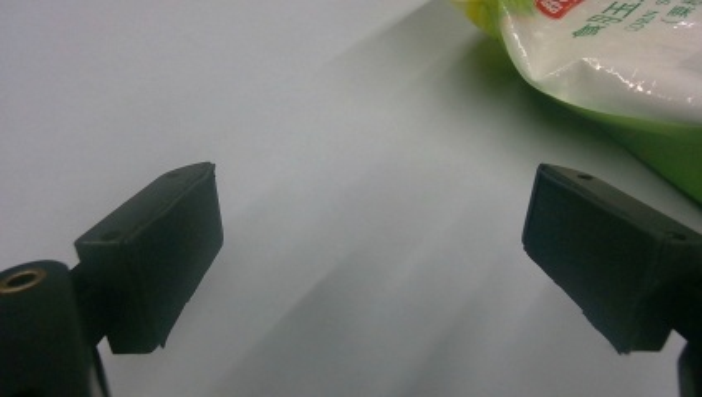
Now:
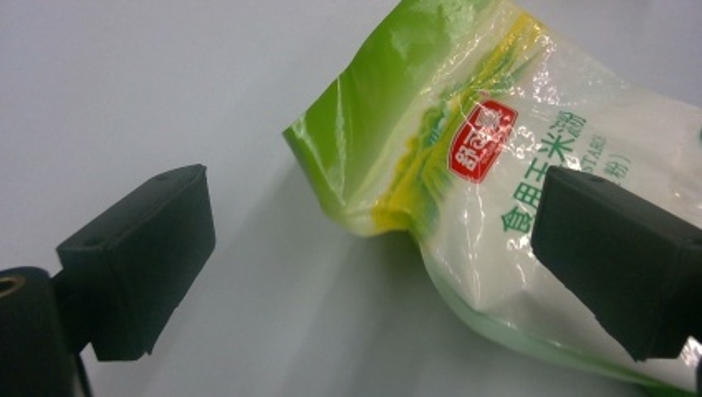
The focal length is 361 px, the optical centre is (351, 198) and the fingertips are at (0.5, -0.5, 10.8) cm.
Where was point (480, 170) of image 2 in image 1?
[561, 12]
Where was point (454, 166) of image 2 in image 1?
[539, 7]
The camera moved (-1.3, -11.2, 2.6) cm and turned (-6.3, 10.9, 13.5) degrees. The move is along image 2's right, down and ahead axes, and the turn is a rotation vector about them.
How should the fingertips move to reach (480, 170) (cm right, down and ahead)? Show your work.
Match in image 1: (561, 12)
Lens distortion: small
With the camera's turn undone = (561, 12) rotated by (6.3, -10.9, -13.5) degrees = (437, -61)
Parallax in y = -61 - 170 = -231 px
Pixels from centre = -61 - 198 = -259 px
Depth = (focal length * move down - pixels from centre * move ahead) / parallax = (361 * (-11.2) - (-259) * 2.6) / (-231) = (-4043.2 - (-673.4)) / (-231) = -3369.8 / (-231) = 14.6 cm
Right of the camera = (x - centre x) * depth / focal length = (480 - 351) * 14.6 / 361 = 5.2 cm
Down from the camera = (y - centre y) * depth / focal length = (170 - 198) * 14.6 / 361 = -1.1 cm
From the fingertips = (right, down, depth) - fingertips = (5.2, -1.1, 14.6) - (0.5, -0.5, 10.8) = (4.7, -0.6, 3.8) cm
If I closed now, would that point be between the fingertips? no
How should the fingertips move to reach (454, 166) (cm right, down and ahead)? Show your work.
Match in image 1: (539, 7)
Lens distortion: small
With the camera's turn undone = (539, 7) rotated by (6.3, -10.9, -13.5) degrees = (416, -64)
Parallax in y = -64 - 166 = -230 px
Pixels from centre = -64 - 198 = -262 px
Depth = (focal length * move down - pixels from centre * move ahead) / parallax = (361 * (-11.2) - (-262) * 2.6) / (-230) = (-4043.2 - (-681.2)) / (-230) = -3362 / (-230) = 14.6 cm
Right of the camera = (x - centre x) * depth / focal length = (454 - 351) * 14.6 / 361 = 4.2 cm
Down from the camera = (y - centre y) * depth / focal length = (166 - 198) * 14.6 / 361 = -1.3 cm
From the fingertips = (right, down, depth) - fingertips = (4.2, -1.3, 14.6) - (0.5, -0.5, 10.8) = (3.7, -0.8, 3.8) cm
If I closed now, would that point be between the fingertips? no
